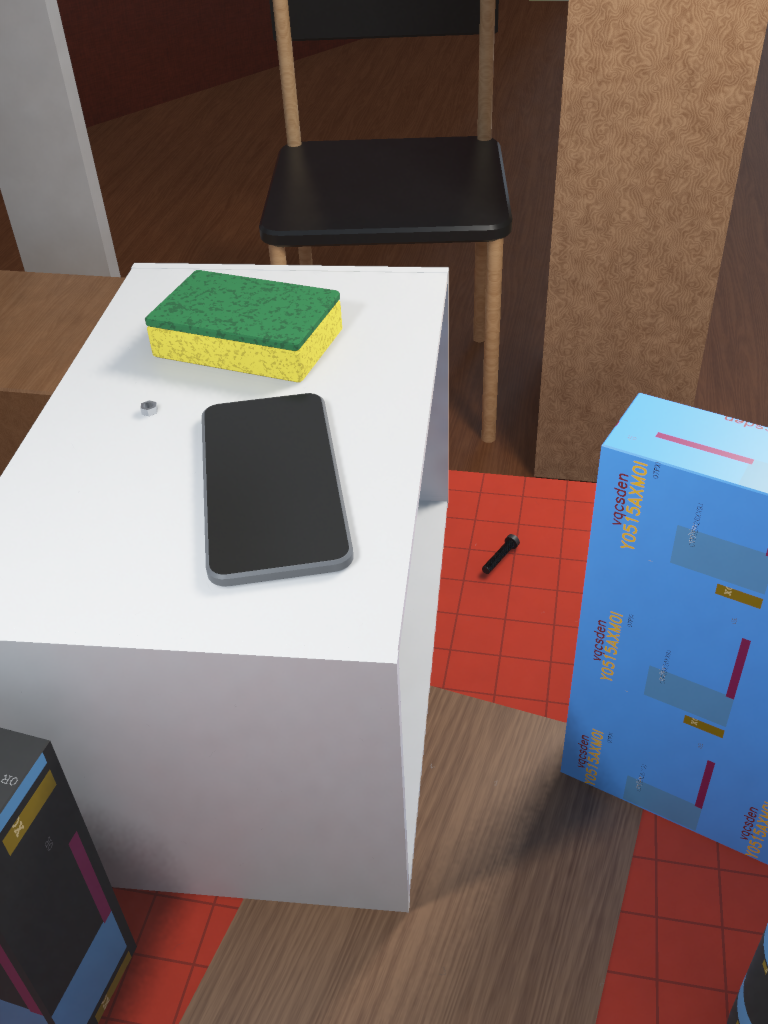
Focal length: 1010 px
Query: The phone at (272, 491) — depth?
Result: 22.0 inches.
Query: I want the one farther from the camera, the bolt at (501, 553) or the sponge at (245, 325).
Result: The bolt.
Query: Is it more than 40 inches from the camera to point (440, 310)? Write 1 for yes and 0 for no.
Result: 0
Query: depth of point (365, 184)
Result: 73.2 inches.
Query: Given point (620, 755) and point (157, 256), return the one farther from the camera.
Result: Point (157, 256).
